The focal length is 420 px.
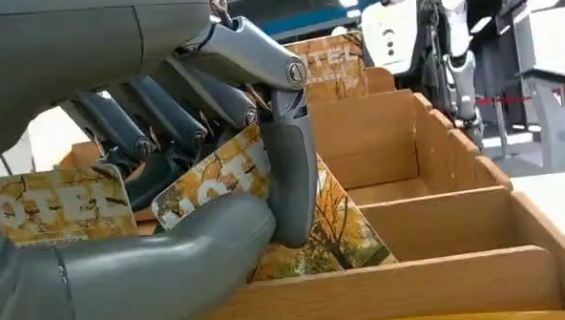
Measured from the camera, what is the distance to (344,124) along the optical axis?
24.1 cm

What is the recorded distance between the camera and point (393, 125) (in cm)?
24.1

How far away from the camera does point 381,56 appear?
71.37 inches

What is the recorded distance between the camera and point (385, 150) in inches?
9.62

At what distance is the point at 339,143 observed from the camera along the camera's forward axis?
0.244 metres
